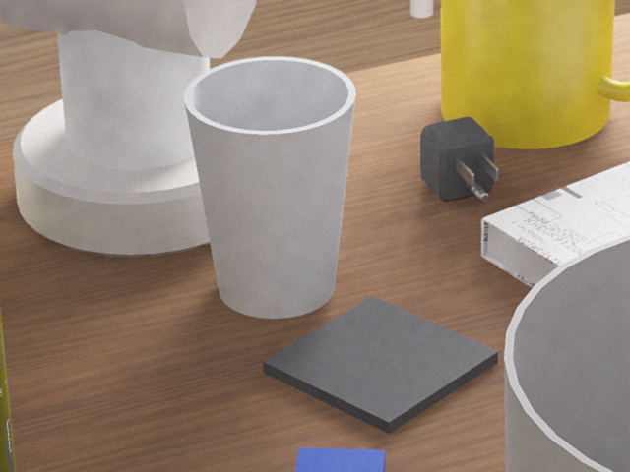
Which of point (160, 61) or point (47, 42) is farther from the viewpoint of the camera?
point (47, 42)

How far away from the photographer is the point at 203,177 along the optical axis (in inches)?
44.44

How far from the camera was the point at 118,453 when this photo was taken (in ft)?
3.486

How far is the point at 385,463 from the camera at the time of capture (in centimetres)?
105.2

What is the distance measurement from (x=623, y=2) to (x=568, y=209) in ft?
6.548

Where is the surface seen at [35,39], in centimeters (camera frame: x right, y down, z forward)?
(-33.8, -23.8, 309.5)

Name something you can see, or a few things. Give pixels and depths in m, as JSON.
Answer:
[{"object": "plug", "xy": [458, 159], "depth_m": 1.228}, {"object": "cup", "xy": [273, 179], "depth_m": 1.107}]

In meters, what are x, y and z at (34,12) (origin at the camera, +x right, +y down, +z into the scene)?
(-0.128, -0.103, 1.172)

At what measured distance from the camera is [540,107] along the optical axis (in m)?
1.277

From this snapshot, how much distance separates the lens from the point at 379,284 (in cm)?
117.6

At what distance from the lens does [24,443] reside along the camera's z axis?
3.512 feet

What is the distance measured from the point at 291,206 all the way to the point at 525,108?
20.3 centimetres

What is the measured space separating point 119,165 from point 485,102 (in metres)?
0.197

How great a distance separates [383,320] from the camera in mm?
1138

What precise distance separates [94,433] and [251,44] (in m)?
2.018

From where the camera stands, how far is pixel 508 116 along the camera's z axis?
1.281 metres

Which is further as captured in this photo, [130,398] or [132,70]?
[132,70]

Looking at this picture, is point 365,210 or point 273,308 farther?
point 365,210
